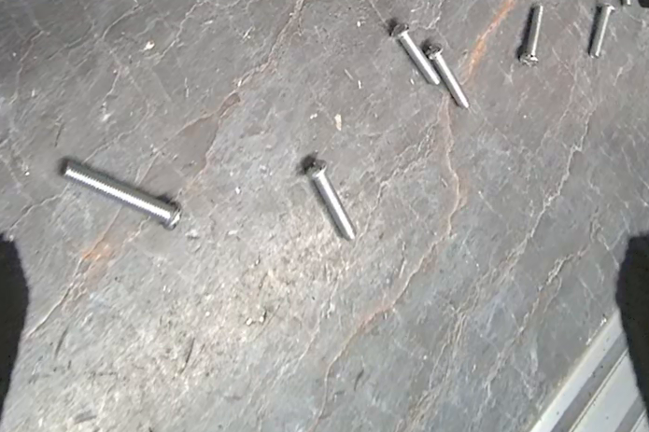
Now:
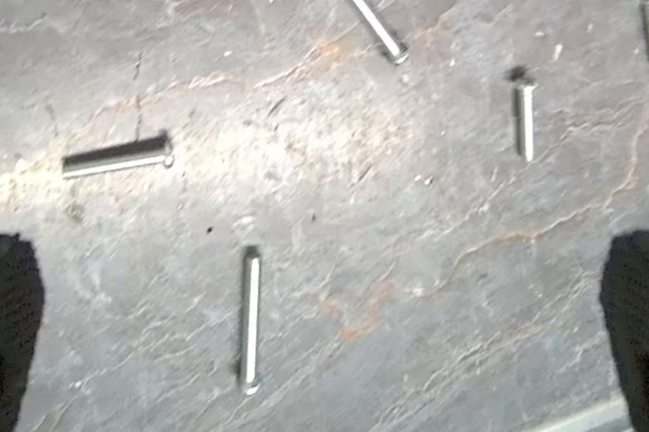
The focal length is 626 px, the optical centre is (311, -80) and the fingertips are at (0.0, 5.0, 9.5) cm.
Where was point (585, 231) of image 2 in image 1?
[440, 269]
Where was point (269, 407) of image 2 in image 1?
out of view
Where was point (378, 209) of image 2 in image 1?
[220, 378]
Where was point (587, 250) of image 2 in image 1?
[451, 285]
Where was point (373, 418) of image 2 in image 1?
out of view
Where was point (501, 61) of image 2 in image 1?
[287, 161]
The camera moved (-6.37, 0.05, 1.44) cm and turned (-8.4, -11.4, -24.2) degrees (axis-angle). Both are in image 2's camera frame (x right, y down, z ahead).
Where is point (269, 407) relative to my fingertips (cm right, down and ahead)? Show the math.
Same point in image 1: out of view, so can't triangulate
Depth by eye: about 21.9 cm
Right of the camera: about -1.5 cm
Down from the camera: about 16.0 cm
From the fingertips = (right, down, depth) - fingertips = (-1.5, 16.0, 21.9) - (0.0, 5.0, 9.5) = (-1.5, 11.0, 12.4) cm
Between the fingers? no
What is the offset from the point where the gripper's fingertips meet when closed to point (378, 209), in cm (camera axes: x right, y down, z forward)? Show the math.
Same point in image 1: (220, 378)
Lens distortion: small
Without the rotation = (220, 378) rotated by (8.4, 11.4, 24.2) degrees = (203, 197)
Disparity in x = 203 - 378 = -175 px
Pixels from centre = 203 - 311 = -108 px
Depth = (focal length * move right - pixels from centre * move ahead) / disparity = (626 * (-6.37) - (-108) * 1.44) / (-175) = (-3987.62 - (-155.52)) / (-175) = -3832.1 / (-175) = 21.9 cm
Right of the camera: about 2.4 cm
Down from the camera: about 9.5 cm
From the fingertips = (right, down, depth) - fingertips = (2.4, 9.5, 21.9) - (0.0, 5.0, 9.5) = (2.4, 4.5, 12.4) cm
Between the fingers? no
